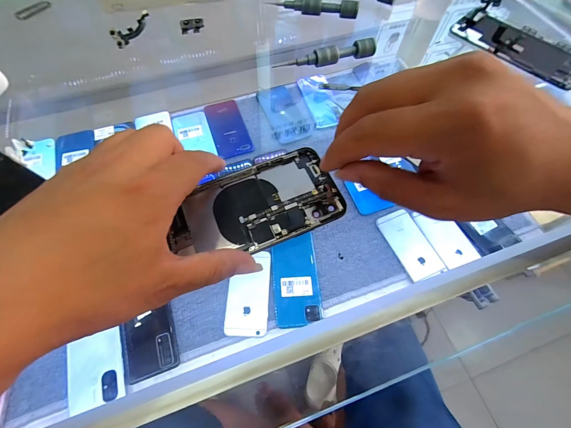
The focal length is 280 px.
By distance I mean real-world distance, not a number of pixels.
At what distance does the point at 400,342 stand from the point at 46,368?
22.83 inches

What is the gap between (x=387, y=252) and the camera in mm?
497

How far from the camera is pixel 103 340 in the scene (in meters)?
0.42

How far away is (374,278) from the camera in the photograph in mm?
480

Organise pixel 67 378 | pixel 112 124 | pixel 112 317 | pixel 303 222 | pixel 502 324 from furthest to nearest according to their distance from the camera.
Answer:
pixel 502 324, pixel 112 124, pixel 67 378, pixel 303 222, pixel 112 317

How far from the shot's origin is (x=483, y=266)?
0.22 metres

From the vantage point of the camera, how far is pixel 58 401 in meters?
0.39

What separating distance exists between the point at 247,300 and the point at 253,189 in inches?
10.75

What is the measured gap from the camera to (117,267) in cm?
13.3

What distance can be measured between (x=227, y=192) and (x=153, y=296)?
0.333ft

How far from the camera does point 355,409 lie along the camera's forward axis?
0.51 m

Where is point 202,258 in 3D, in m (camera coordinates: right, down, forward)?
(-0.052, 0.027, 0.173)

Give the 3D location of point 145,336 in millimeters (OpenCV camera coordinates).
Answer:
(-211, 184, 420)

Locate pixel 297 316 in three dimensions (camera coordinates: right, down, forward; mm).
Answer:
(18, 161, 441)

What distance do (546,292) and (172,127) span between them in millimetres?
1546

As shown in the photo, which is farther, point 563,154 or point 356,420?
point 356,420

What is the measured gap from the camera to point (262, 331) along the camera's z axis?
1.412ft

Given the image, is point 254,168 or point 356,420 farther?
point 356,420

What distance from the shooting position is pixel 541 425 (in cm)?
102.1

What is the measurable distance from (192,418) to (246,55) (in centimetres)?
84.2

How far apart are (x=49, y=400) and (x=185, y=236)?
16.03 inches

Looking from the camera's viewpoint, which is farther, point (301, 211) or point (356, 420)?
point (356, 420)

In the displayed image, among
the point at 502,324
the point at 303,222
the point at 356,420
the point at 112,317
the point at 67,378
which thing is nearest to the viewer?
the point at 112,317
